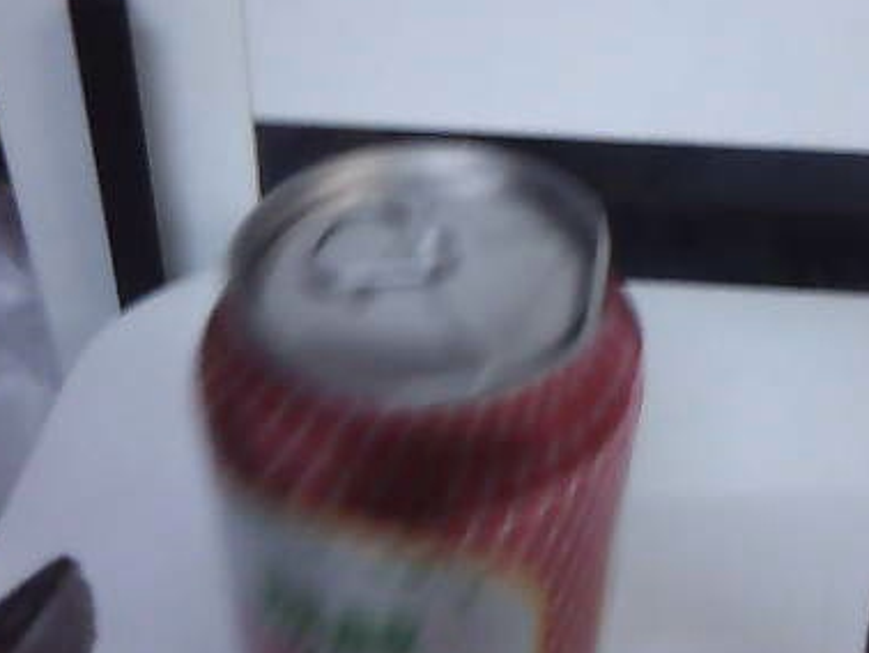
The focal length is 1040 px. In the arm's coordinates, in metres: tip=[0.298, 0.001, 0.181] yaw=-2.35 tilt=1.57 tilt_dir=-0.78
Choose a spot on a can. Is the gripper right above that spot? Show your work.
Can: at (421, 438)
Where the gripper would land: below the picture
Error right in the picture ~ -0.010 m
Error up in the picture ~ 0.034 m
Picture right, in the arm's axes = (cos(yaw), sin(yaw)) = (cos(-2.35), sin(-2.35)) = (-0.703, -0.711)
Picture up, in the arm's axes = (-sin(yaw), cos(yaw)) = (0.711, -0.703)
Move = error right * picture right + error up * picture up = -0.010 * (-0.703, -0.711) + 0.034 * (0.711, -0.703) = (0.031, -0.017) m
Target = tip + move = (0.298, 0.001) + (0.031, -0.017) = (0.329, -0.016) m
Distance to move = sqrt(0.031**2 + (-0.017)**2) = 0.035 m
Lined up (within 0.02 m)? 0.035 >= 0.02, so no
